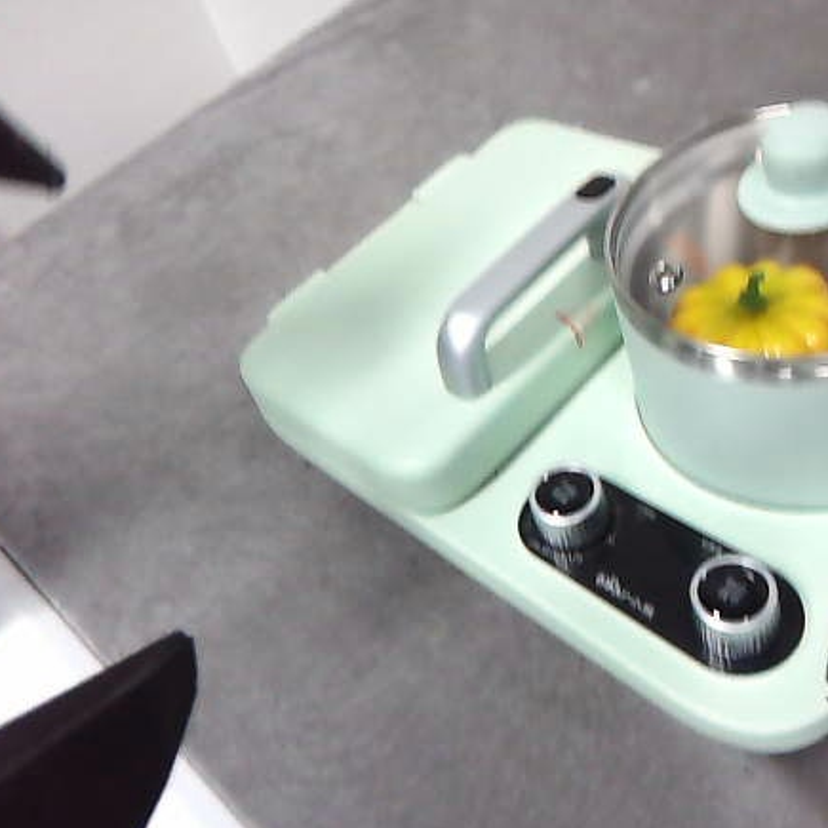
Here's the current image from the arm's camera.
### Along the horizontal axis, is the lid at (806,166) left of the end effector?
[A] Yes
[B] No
[B] No

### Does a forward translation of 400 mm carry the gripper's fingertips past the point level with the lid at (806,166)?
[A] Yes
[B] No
[A] Yes

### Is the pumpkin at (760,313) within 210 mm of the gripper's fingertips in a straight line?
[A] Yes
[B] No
[B] No

